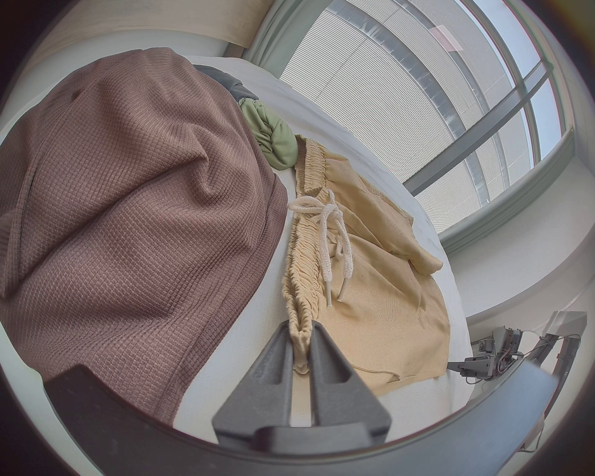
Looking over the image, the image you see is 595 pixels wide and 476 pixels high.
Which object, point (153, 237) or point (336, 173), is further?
point (336, 173)

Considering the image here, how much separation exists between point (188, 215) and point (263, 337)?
97mm

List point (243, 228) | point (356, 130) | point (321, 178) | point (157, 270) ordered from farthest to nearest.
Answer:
point (356, 130), point (321, 178), point (243, 228), point (157, 270)

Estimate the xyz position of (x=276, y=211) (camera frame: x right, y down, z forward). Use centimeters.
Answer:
(-2.1, -2.8, 16.3)

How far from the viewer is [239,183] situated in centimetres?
12.1

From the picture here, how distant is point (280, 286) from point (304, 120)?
0.462m

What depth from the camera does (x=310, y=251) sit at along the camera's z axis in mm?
129

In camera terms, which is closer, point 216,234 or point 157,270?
point 157,270

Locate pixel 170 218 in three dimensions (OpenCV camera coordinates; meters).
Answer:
(-0.072, -0.011, 0.077)

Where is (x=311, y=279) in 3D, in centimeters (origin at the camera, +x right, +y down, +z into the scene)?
(1.0, 2.9, 11.2)

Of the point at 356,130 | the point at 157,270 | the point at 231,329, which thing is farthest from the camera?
the point at 356,130

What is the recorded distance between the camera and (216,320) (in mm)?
84

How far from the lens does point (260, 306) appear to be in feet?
0.378

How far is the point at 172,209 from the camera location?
0.079 m

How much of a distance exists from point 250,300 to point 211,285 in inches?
1.33

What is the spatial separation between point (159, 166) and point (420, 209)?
139.7 centimetres

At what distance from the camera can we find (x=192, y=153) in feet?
0.277

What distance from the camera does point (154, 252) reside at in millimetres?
68

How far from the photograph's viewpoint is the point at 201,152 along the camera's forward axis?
0.090 m

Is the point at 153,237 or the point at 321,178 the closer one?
the point at 153,237

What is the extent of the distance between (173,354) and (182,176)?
0.336 feet

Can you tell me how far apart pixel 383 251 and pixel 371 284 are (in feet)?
0.168

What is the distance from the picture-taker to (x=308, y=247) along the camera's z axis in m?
0.131
